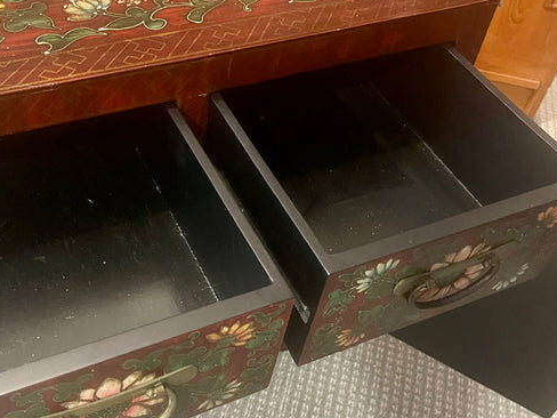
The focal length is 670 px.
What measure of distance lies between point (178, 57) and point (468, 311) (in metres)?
0.63

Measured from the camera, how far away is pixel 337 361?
110cm

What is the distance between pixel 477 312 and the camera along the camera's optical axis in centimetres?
105

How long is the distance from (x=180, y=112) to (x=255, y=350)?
0.27 meters

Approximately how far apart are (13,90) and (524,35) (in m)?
1.07

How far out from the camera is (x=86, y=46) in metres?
0.65

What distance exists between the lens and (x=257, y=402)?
1.02 m

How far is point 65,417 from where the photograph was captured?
502 millimetres

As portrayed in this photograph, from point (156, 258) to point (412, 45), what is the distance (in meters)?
0.39

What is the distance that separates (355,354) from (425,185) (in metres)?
0.37

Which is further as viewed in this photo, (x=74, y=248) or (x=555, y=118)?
(x=555, y=118)

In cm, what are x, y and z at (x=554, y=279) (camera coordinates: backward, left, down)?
(-92, -36, 9)

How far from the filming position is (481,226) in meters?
0.64

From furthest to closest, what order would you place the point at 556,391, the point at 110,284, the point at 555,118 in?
the point at 555,118
the point at 556,391
the point at 110,284

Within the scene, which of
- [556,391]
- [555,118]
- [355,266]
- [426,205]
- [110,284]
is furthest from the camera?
[555,118]

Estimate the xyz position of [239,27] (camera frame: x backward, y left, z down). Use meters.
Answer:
(-0.71, 0.04, -0.19)

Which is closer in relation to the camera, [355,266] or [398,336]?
[355,266]

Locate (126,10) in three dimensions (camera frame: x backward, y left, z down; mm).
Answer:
(-699, 161, -209)

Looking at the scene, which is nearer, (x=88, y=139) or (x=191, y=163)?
(x=191, y=163)

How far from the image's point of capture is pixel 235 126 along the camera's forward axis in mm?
689

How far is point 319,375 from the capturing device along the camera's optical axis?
108 centimetres

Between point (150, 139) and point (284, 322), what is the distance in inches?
12.4

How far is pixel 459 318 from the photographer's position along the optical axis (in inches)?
41.9
